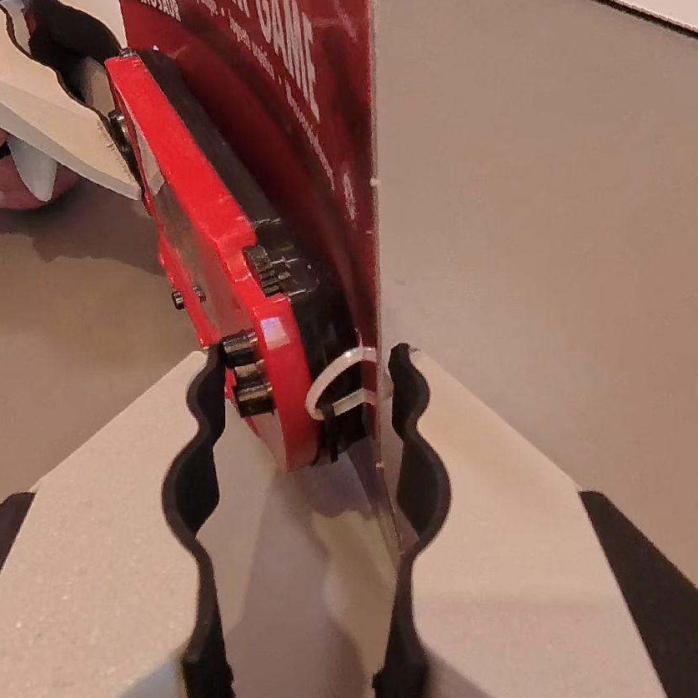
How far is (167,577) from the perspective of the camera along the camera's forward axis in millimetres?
76

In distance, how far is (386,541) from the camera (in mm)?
186

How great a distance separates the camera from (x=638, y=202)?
231mm

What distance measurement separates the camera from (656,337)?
19.9cm

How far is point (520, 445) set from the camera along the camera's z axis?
0.339ft

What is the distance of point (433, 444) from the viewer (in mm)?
103

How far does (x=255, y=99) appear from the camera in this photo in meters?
0.159

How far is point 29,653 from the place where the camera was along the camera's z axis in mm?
65
